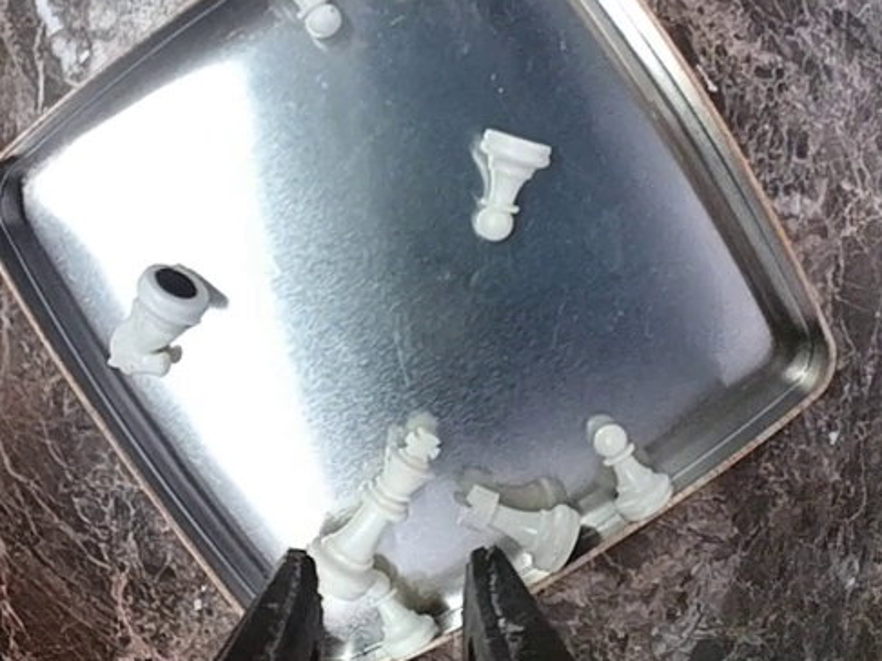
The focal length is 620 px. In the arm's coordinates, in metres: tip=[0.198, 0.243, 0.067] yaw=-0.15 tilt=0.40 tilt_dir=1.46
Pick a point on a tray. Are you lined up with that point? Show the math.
Tray: pixel (294, 167)
Going straight down, the gripper lands at: (396, 473)
Offset right in the image ≈ -0.024 m
Offset up in the image ≈ 0.072 m
Image right, in the arm's axes = (cos(yaw), sin(yaw)) = (cos(-0.15), sin(-0.15)) = (0.989, -0.149)
Image up, in the arm's axes = (-sin(yaw), cos(yaw)) = (0.149, 0.989)
Move = offset right × image right + offset up × image up = -0.024 × (0.989, -0.149) + 0.072 × (0.149, 0.989) = (-0.013, 0.075) m
Target = tip + move = (0.198, 0.243) + (-0.013, 0.075) = (0.185, 0.318) m
Distance to move = √((-0.013)² + 0.075²) = 0.076 m
Lined up (within 0.02 m)? 0.076 ≥ 0.02, so no
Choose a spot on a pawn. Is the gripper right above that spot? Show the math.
Pawn: pixel (643, 487)
Going straight down, the gripper lands at: (396, 473)
Offset right in the image ≈ 0.061 m
Offset up in the image ≈ -0.006 m
Image right, in the arm's axes = (cos(yaw), sin(yaw)) = (cos(-0.15), sin(-0.15)) = (0.989, -0.149)
Image up, in the arm's axes = (-sin(yaw), cos(yaw)) = (0.149, 0.989)
Move = offset right × image right + offset up × image up = 0.061 × (0.989, -0.149) + (-0.006) × (0.149, 0.989) = (0.059, -0.015) m
Target = tip + move = (0.198, 0.243) + (0.059, -0.015) = (0.257, 0.228) m
Distance to move = √(0.059² + (-0.015)²) = 0.061 m
Lined up (within 0.02 m)? 0.061 ≥ 0.02, so no
